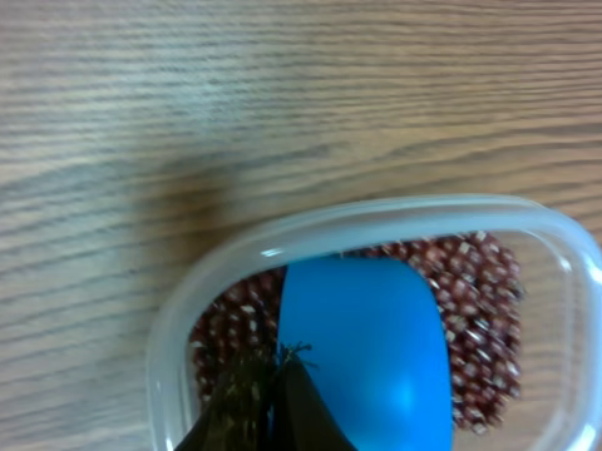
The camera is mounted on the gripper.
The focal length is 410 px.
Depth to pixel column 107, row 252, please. 168 millimeters.
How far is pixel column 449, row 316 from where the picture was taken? 173 millimeters.
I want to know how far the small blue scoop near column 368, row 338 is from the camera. 111 millimeters.
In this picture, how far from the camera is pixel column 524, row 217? 145 millimeters.
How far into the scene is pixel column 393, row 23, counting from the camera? 188 millimeters.
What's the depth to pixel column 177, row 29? 163 millimeters.
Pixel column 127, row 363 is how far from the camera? 178 millimeters.
